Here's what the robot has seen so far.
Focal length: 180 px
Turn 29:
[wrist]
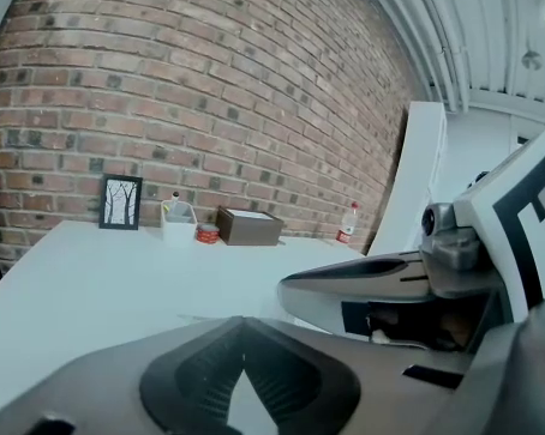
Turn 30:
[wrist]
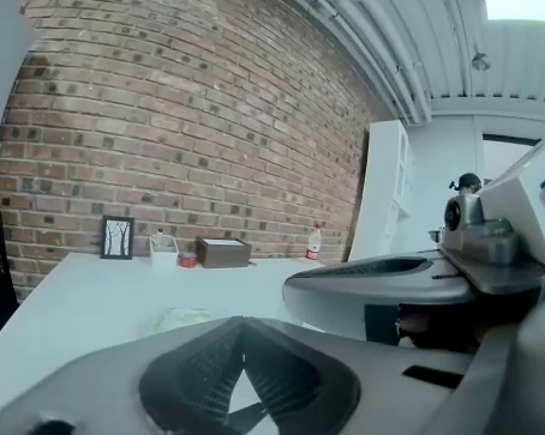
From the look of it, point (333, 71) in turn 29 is 71.1 cm from the camera.
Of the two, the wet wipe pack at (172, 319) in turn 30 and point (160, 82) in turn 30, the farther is point (160, 82) in turn 30.
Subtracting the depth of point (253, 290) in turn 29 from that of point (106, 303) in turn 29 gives -17.1 cm.
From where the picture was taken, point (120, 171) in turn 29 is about 38.8 cm away.
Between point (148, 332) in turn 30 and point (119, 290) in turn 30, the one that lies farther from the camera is point (119, 290) in turn 30.
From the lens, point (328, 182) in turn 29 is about 89.8 cm away.
